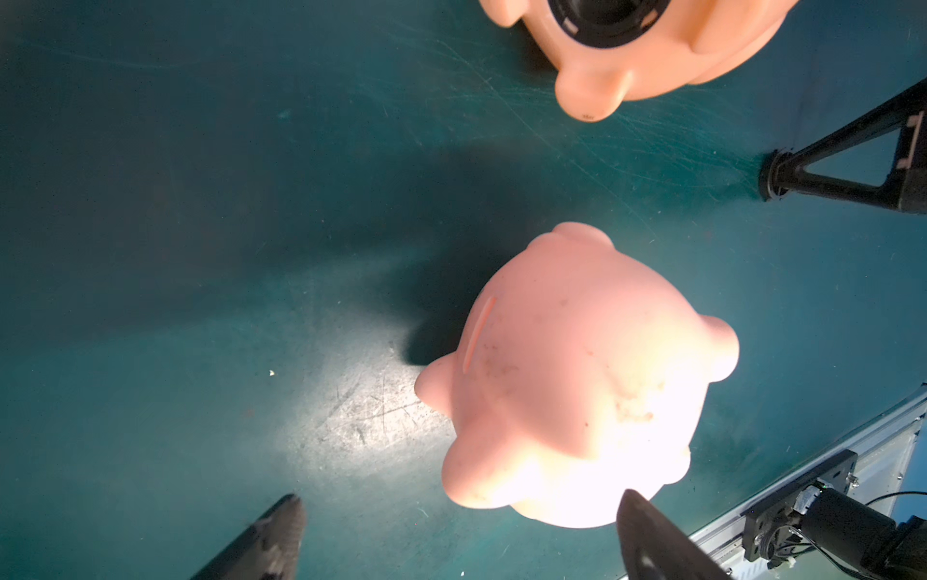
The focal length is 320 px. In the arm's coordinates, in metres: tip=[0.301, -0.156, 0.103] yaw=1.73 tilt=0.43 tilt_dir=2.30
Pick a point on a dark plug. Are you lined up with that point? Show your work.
Dark plug: at (601, 20)
Spot straight below the gripper: (415, 393)
Error right in the picture: about 0.075 m
Error up in the picture: about 0.140 m
Picture right, in the arm's axes = (cos(yaw), sin(yaw)) = (cos(1.73), sin(1.73)) = (-0.159, 0.987)
Picture up, in the arm's axes = (-sin(yaw), cos(yaw)) = (-0.987, -0.159)
Move = error right * picture right + error up * picture up = 0.075 * (-0.159, 0.987) + 0.140 * (-0.987, -0.159) = (-0.150, 0.052) m
Target = tip + move = (0.301, -0.156) + (-0.150, 0.052) = (0.151, -0.104) m
Distance to move = sqrt((-0.150)^2 + 0.052^2) = 0.159 m
Lined up (within 0.02 m)? 0.159 >= 0.02, so no
